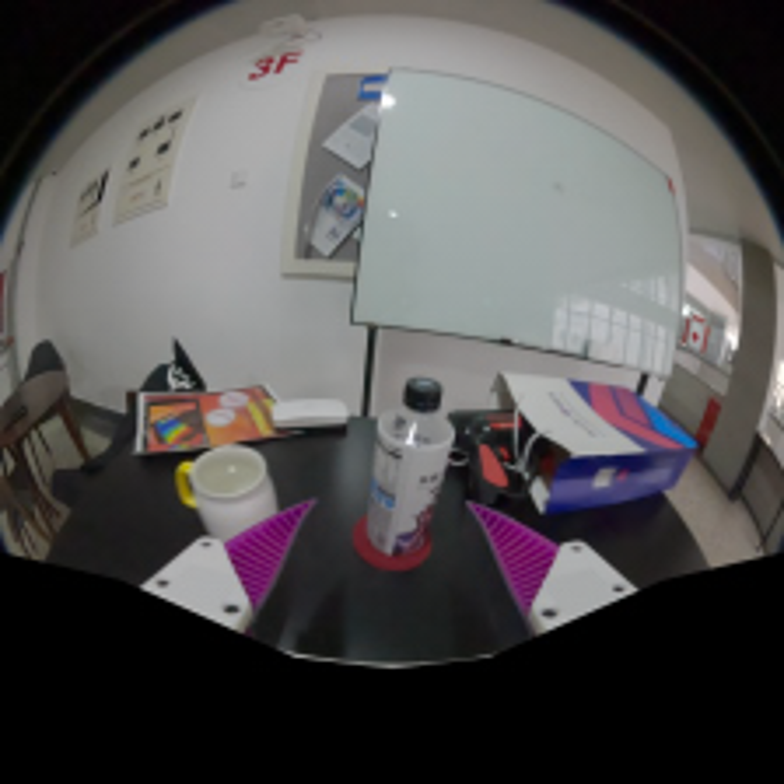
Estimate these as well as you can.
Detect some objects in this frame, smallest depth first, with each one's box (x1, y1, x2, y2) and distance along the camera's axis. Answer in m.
1. clear plastic bottle: [368, 378, 455, 556], 0.236 m
2. white mug: [175, 444, 276, 542], 0.276 m
3. red round coaster: [354, 518, 430, 570], 0.310 m
4. blue and white box: [494, 374, 696, 514], 0.354 m
5. orange magazine: [136, 385, 294, 455], 0.439 m
6. black and red tool: [448, 410, 532, 508], 0.454 m
7. glass whiteboard: [354, 70, 682, 374], 0.690 m

